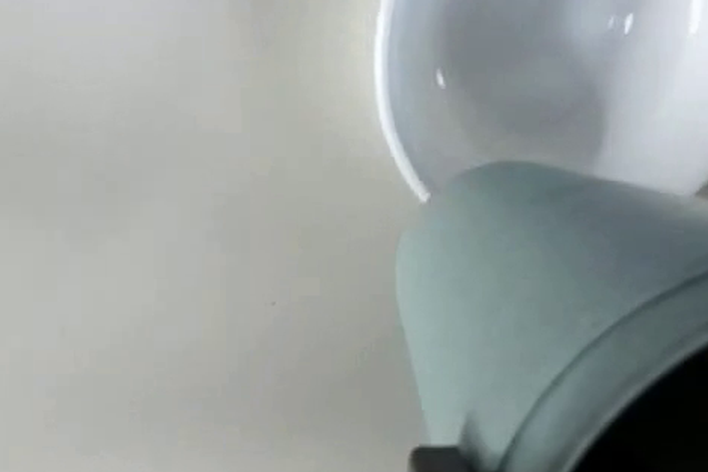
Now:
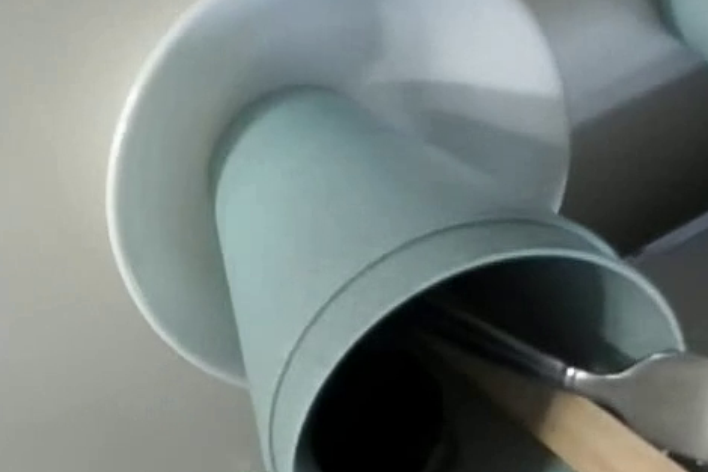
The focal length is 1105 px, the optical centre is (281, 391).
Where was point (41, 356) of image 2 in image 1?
[347, 293]
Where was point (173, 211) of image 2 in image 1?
[435, 116]
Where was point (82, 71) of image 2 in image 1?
[317, 19]
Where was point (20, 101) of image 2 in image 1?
[272, 66]
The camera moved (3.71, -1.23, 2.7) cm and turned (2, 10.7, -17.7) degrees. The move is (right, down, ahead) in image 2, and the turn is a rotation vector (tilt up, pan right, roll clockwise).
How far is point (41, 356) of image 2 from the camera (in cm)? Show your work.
Match in image 1: (347, 293)
Lens distortion: small
With the camera's turn undone = (347, 293) rotated by (-2, -10.7, 17.7) degrees = (164, 324)
Shift in x = 164 - 41 = 123 px
Pixels from centre = 164 - 281 = -117 px
Depth = (focal length × move right - pixels from centre × move ahead) / shift = (1105 × 3.71 - (-117) × 2.7) / 123 = (4099.55 - (-315.9)) / 123 = 4415.45 / 123 = 35.9 cm
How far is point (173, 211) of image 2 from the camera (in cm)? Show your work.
Match in image 1: (435, 116)
Lens distortion: small
With the camera's turn undone = (435, 116) rotated by (-2, -10.7, 17.7) degrees = (299, 187)
Shift in x = 299 - 173 = 126 px
Pixels from centre = 299 - 281 = 18 px
Depth = (focal length × move right - pixels from centre × move ahead) / shift = (1105 × 3.71 - 18 × 2.7) / 126 = (4099.55 - 48.6) / 126 = 4050.95 / 126 = 32.2 cm
